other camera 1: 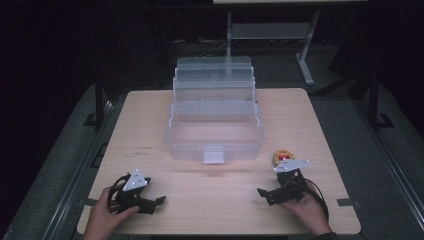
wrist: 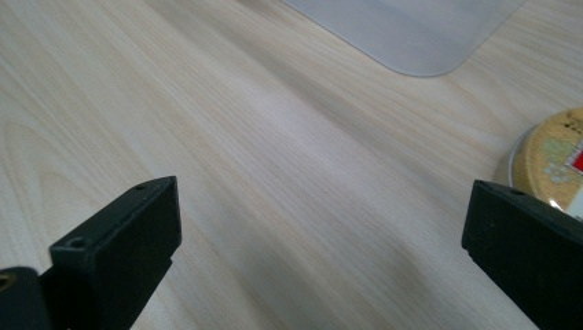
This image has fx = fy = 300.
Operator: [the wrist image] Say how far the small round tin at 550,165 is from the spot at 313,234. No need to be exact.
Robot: About 9 centimetres, straight-line.
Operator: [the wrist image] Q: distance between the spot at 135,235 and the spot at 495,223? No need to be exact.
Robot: That's roughly 9 centimetres.
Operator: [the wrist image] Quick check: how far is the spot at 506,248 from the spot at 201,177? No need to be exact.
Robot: About 12 centimetres, straight-line.
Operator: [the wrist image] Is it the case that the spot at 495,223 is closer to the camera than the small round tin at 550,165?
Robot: yes
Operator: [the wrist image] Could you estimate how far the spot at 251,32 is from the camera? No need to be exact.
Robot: It's 18 centimetres away.
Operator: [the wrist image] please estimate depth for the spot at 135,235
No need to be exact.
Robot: About 7 centimetres from the camera.
